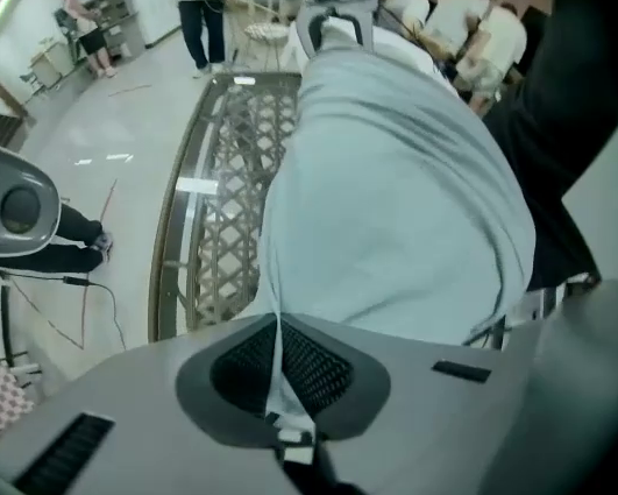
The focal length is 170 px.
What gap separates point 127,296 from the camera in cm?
67.1

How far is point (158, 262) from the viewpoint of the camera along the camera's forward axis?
0.193m

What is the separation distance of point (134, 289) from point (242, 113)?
3.526ft

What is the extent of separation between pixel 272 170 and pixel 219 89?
271 mm

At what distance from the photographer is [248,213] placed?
9.57 inches

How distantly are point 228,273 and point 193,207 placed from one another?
11.4 cm

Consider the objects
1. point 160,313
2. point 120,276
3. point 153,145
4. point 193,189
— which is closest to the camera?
point 160,313

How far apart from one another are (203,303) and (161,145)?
4.449ft

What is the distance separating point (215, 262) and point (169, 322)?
108mm

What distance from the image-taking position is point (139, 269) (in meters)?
0.715

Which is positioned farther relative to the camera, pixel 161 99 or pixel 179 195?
pixel 161 99

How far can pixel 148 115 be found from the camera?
844 mm

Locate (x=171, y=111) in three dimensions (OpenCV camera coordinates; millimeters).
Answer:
(-1087, -1105, 898)

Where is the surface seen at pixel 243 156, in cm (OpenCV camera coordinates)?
(-10.7, -15.3, 25.7)

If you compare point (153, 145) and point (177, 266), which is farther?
point (153, 145)

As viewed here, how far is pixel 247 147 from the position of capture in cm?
26.1

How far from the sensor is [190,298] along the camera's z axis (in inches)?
7.95

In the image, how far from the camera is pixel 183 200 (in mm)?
219

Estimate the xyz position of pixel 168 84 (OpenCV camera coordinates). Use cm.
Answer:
(-132.2, -158.8, 92.8)

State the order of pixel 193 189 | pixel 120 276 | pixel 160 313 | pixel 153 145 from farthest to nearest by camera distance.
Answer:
pixel 153 145 → pixel 120 276 → pixel 193 189 → pixel 160 313

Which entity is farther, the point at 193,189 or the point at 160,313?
the point at 193,189

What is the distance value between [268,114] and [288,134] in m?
0.066

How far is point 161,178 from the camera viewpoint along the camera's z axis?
2.682 feet
